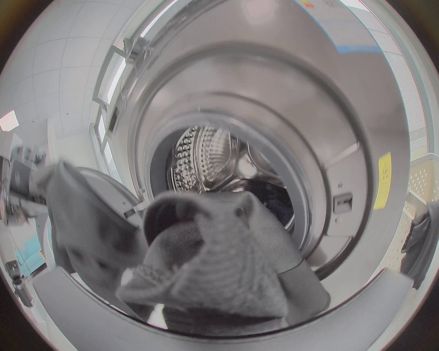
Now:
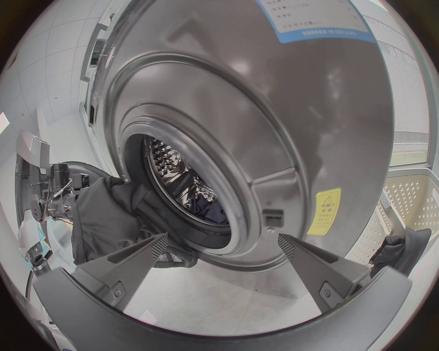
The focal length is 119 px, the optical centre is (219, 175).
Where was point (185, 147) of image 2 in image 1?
[257, 134]
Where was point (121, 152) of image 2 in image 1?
[147, 159]
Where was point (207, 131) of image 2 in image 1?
[282, 117]
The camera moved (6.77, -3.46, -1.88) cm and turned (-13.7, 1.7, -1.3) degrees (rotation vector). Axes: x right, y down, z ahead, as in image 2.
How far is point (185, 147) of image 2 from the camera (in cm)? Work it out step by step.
Same point in image 1: (257, 134)
Lens distortion: small
Corrected for the turn = (257, 134) rotated by (13.7, -1.7, 1.3) degrees = (259, 100)
Shift in x = 259 - 185 = 74 px
Pixels from centre = 259 - 219 = 40 px
Depth = (focal length × move right - pixels from centre × move ahead) / shift = (119 × 6.77 - 40 × (-1.88)) / 74 = (805.63 - (-75.2)) / 74 = 880.83 / 74 = 11.9 cm
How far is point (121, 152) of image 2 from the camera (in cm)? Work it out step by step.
Same point in image 1: (147, 159)
Lens distortion: too large to triangulate
Depth ≈ 20.7 cm
